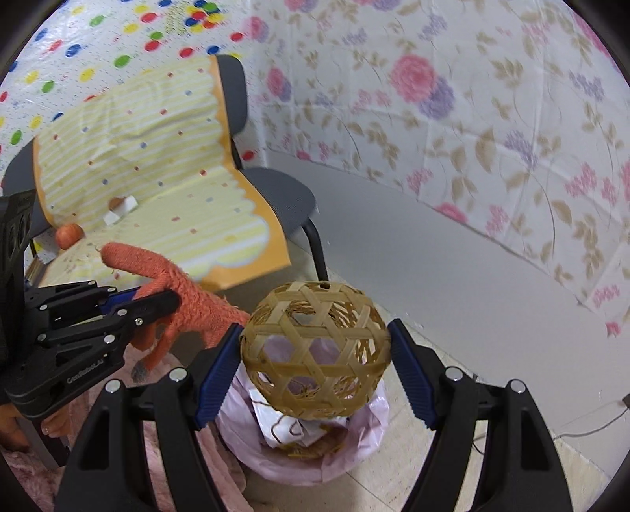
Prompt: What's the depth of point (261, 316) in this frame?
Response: 106mm

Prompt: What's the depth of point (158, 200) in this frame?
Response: 472mm

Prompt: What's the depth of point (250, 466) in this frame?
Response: 247mm

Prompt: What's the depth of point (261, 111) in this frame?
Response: 768mm

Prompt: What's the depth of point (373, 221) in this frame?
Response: 640mm

